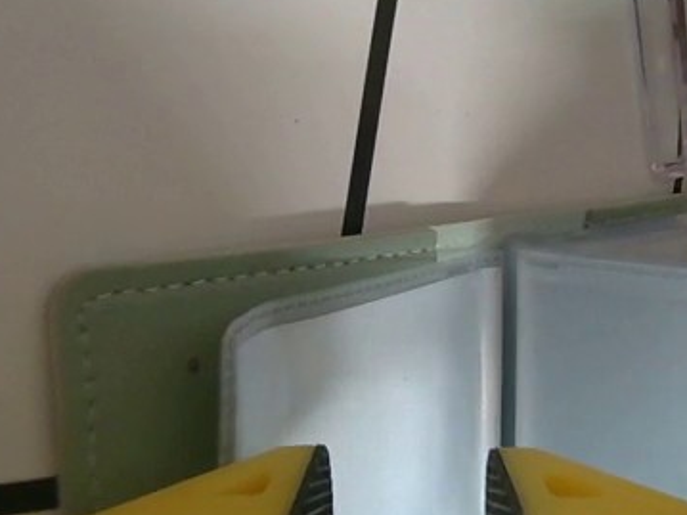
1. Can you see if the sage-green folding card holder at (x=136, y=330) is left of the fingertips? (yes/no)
yes
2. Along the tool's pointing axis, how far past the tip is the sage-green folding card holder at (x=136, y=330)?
around 0.008 m
